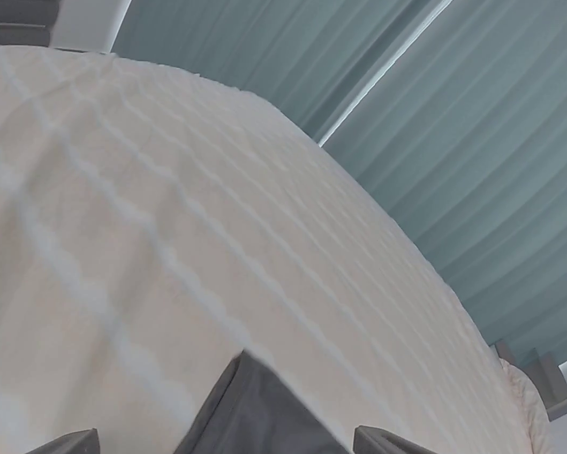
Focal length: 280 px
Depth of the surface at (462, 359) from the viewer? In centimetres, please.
57 cm.
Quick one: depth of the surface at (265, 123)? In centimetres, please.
77 cm.
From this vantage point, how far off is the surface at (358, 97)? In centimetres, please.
127 cm.
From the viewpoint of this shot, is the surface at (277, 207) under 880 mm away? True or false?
True.
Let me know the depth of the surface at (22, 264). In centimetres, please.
12 cm.
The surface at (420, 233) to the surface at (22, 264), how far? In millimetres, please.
1464 mm.
